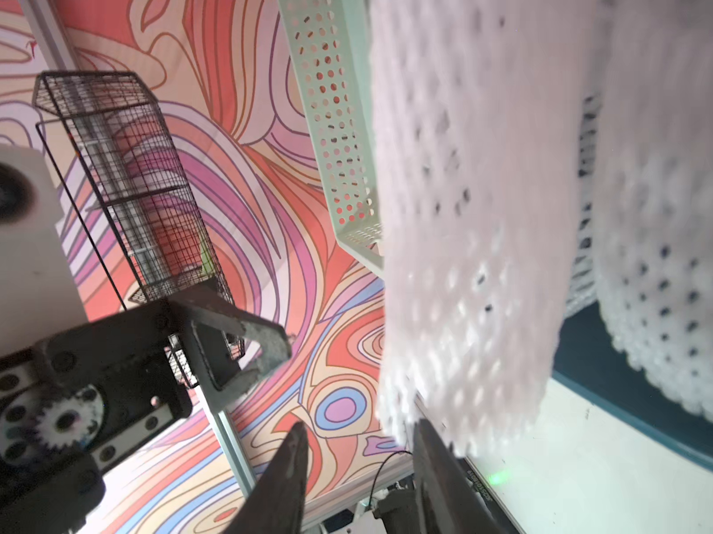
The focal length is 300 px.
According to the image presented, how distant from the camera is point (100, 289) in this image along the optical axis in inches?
19.80

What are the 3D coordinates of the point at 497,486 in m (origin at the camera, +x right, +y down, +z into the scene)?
(0.173, 0.250, 0.360)

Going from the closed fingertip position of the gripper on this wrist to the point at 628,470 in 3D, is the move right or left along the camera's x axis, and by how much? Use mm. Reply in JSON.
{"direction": "right", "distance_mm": 167}

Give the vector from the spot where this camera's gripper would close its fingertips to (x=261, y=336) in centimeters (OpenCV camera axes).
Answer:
(-5.2, -1.7, 6.0)

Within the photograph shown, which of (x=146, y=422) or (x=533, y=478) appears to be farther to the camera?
(x=533, y=478)

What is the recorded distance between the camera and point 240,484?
25.05 inches

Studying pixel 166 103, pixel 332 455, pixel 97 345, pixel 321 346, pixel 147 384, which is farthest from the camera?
pixel 332 455

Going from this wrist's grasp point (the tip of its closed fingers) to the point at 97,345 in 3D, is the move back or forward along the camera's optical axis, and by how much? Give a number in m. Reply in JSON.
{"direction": "forward", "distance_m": 0.046}

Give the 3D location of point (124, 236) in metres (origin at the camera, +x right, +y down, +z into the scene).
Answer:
(-0.358, -0.043, 0.473)

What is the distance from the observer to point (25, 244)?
0.128 meters

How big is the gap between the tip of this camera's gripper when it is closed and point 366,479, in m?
0.797

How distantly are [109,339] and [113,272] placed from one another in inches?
17.81

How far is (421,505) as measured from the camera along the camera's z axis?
0.081 m

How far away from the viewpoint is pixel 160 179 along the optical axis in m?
0.479

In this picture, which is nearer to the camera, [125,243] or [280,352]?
[280,352]

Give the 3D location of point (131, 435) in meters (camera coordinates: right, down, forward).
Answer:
(-0.111, 0.078, 0.151)

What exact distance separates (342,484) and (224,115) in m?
0.795

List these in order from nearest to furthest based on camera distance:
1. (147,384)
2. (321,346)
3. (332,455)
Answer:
1. (147,384)
2. (321,346)
3. (332,455)

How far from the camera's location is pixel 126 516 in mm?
609

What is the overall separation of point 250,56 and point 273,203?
8.72 inches

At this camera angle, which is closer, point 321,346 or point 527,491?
point 527,491

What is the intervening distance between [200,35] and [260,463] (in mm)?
763

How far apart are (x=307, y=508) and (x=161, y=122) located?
0.793 meters

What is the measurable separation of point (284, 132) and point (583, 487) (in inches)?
22.62

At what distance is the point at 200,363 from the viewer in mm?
167

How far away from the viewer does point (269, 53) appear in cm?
50.0

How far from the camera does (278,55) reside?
19.86 inches
